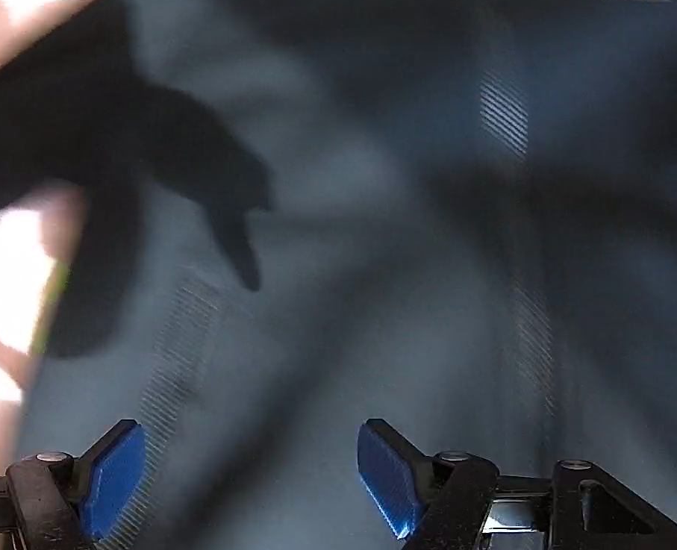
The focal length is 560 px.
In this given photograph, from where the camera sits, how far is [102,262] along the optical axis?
0.848 feet

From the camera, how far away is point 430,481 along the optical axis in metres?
0.10

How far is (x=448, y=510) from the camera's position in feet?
0.26

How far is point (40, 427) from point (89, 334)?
52 mm

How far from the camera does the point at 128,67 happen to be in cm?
31.8

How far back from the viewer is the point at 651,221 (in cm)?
21.3

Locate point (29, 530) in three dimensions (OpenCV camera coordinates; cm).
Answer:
(-4.2, 3.6, 6.3)

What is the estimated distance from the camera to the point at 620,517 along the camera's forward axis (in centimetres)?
7.6

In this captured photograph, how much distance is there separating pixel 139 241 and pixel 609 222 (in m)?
0.22

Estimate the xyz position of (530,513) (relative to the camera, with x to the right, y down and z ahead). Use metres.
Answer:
(0.034, 0.040, 0.085)

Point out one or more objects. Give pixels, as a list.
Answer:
- shirt [397, 169]

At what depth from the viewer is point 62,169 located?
0.972 ft

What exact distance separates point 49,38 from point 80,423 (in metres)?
0.29

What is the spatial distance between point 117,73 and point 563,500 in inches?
13.30

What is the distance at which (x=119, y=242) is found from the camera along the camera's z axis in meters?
0.26
